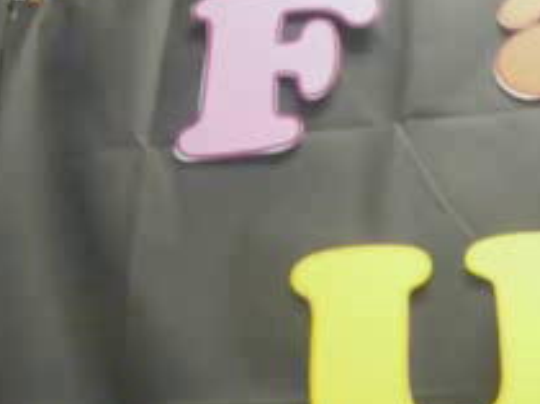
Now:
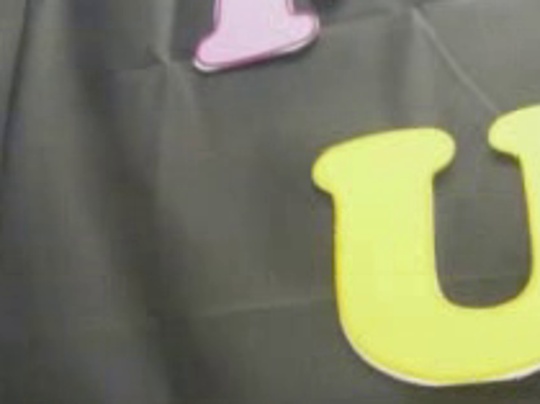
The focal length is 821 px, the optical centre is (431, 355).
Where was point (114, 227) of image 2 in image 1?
[80, 306]
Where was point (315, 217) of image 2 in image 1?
[291, 321]
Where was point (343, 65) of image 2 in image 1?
[323, 171]
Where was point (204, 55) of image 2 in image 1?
[185, 144]
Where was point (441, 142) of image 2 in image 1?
[419, 261]
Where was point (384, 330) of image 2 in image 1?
out of view
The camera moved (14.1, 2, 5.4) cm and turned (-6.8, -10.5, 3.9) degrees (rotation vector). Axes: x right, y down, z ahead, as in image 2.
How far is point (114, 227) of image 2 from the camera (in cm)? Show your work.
Same point in image 1: (80, 306)
Lens distortion: too large to triangulate
Estimated depth ≈ 104.4 cm
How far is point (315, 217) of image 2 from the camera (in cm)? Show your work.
Same point in image 1: (291, 321)
Lens distortion: too large to triangulate
Estimated depth ≈ 95.8 cm
